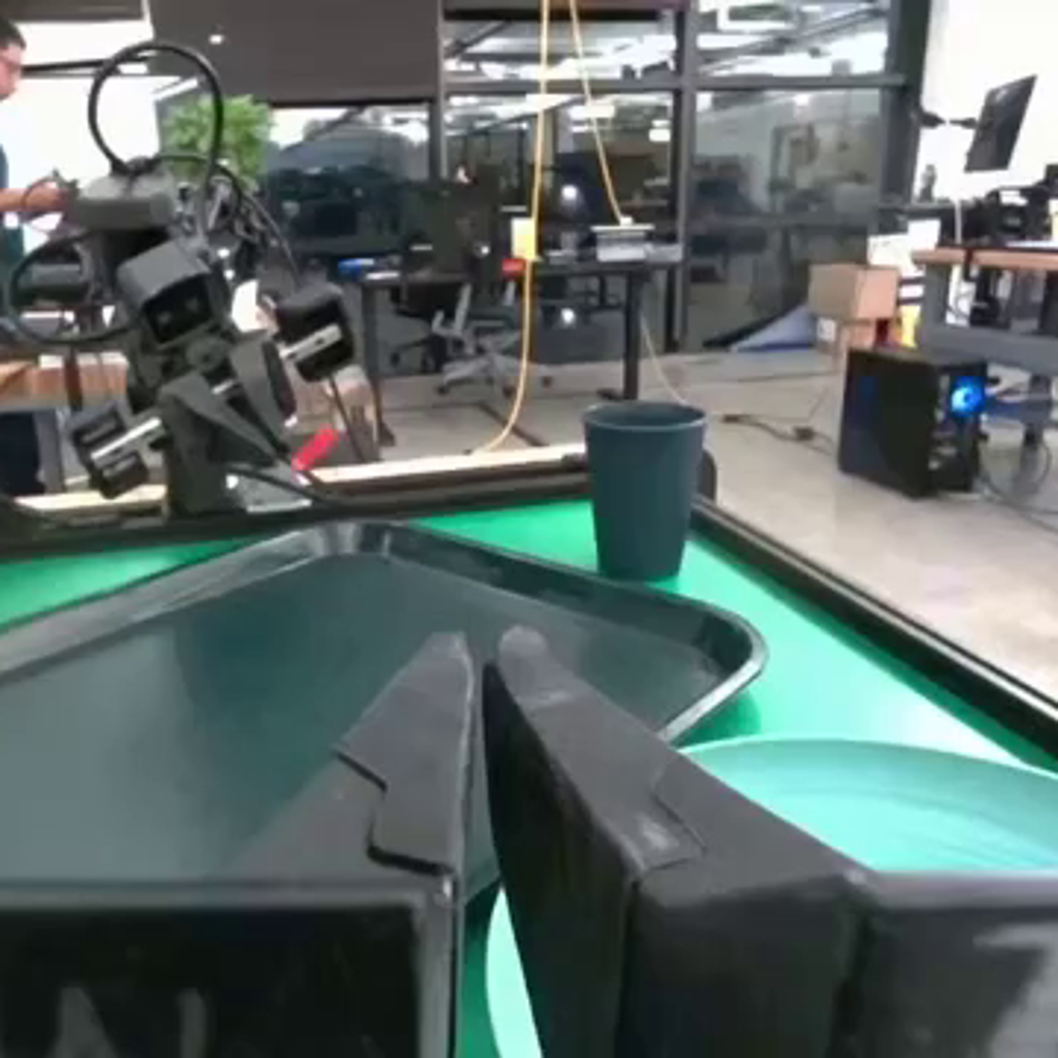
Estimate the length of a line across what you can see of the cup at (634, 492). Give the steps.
True span ≈ 6.5 cm
Endpoints: (592, 492), (695, 492)
Span in the image = 695 - 592 = 103 px
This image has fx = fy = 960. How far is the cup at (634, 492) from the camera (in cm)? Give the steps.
Depth = focal length · true span / span in the image = 960 · 6.5 / 103 = 60.6 cm
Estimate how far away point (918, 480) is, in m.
3.17
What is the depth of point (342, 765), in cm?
7.2
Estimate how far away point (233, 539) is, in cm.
73.6
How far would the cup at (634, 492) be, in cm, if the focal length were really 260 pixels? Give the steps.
Depth = focal length · true span / span in the image = 260 · 6.5 / 103 = 16.4 cm
